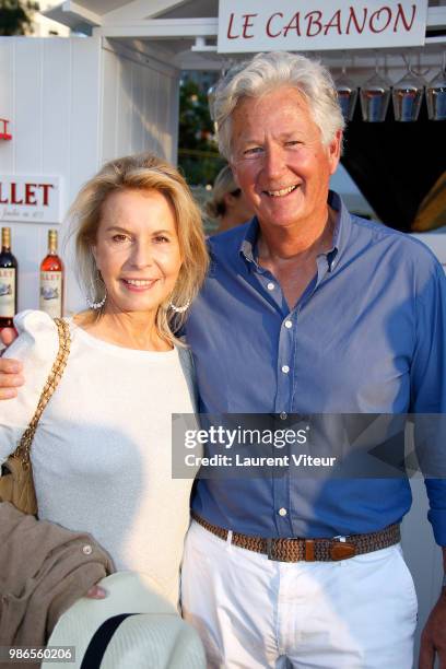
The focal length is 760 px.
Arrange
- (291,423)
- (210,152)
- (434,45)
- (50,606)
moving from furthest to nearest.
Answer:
(210,152)
(434,45)
(291,423)
(50,606)

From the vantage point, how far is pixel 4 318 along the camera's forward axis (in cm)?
358

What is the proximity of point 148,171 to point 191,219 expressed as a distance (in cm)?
16

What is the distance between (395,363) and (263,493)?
43 centimetres

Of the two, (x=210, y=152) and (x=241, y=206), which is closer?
(x=241, y=206)

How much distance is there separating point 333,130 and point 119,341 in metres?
0.75

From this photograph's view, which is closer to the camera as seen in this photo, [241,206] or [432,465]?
[432,465]

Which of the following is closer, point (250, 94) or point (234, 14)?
point (250, 94)

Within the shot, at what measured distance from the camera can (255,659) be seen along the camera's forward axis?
72.1 inches

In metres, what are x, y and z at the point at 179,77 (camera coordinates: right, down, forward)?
(-0.24, -1.43, 4.25)

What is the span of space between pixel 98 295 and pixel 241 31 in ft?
5.74

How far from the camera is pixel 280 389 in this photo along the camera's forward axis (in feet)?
5.87

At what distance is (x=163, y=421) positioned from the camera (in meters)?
1.80

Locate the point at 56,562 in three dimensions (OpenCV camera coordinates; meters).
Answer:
(-0.34, 0.47, 1.56)

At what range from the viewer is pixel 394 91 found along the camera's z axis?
344 centimetres

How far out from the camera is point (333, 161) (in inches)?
77.7

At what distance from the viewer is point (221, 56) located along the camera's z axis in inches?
134

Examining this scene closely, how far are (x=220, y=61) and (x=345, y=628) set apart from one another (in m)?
3.01

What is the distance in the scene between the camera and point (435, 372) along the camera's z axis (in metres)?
1.80

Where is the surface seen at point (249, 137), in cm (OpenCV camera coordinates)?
(7, -48, 186)

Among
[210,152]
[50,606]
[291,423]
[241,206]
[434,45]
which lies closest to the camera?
[50,606]

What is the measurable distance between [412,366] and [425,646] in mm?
700

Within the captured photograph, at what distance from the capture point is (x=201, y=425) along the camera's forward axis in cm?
191
